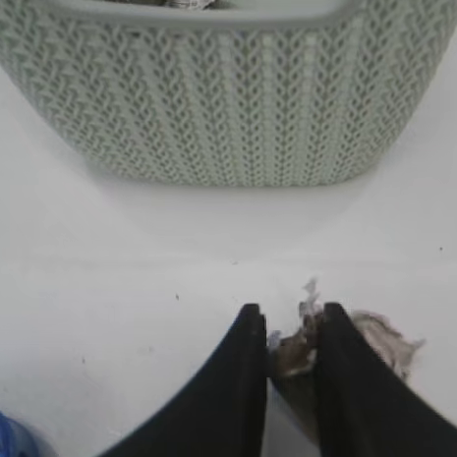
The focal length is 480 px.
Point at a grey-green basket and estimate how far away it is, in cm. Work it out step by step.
Position in the image: (223, 109)
Opposite edges: (23, 93), (424, 93)
Apparent size = 424 - 23 = 401 px
True size: about 12.2 cm
Depth = focal length * true size / apparent size = 480 * 12.2 / 401 = 14.6 cm
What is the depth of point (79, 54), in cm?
12.4
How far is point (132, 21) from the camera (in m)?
0.11
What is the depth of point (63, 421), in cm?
13.0
